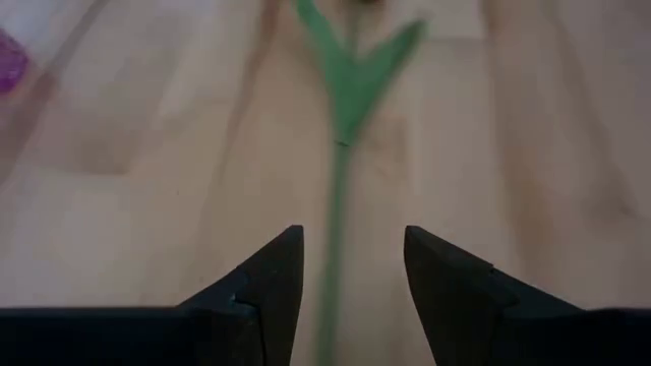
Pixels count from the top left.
> What's the 3D distance the surface at [65, 256] to the surface at [514, 143], in cm? No need to be exact. Answer in JSON.
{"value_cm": 21}
> quick q: the surface at [376, 66] under 10 centimetres from the cam? Answer in JSON.
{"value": false}
> Let me know the depth of the surface at [65, 256]. I need it in cm. No need to be exact. Answer in JSON.
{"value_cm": 15}
> So how far away from us is the surface at [514, 143] in this picture, in cm? No need to be exact. Answer in JSON.
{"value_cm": 15}
> Between the surface at [571, 46] and the surface at [575, 190], which is at greater depth? Answer in JSON.
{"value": "surface at [571, 46]"}
